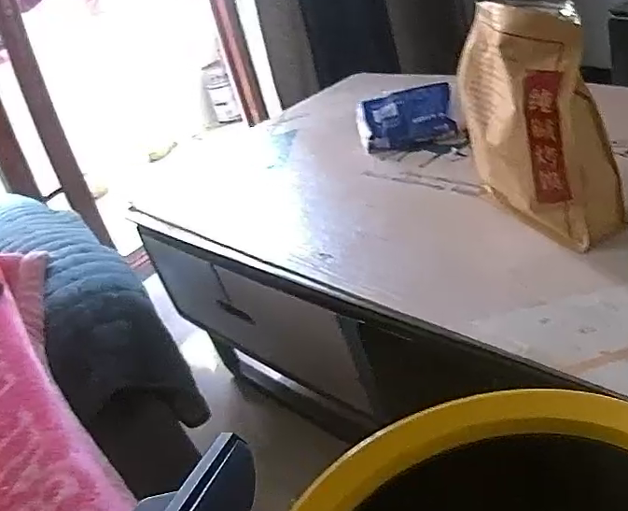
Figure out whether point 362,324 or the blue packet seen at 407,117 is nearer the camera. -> Point 362,324.
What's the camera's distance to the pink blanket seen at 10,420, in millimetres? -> Roughly 384 millimetres.
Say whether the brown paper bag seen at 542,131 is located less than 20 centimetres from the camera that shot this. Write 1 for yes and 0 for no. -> 0
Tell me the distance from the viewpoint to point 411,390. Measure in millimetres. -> Roughly 629 millimetres.
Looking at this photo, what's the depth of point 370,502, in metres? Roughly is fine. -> Roughly 0.32 metres.
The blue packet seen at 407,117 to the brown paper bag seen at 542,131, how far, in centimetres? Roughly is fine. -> Roughly 43 centimetres.
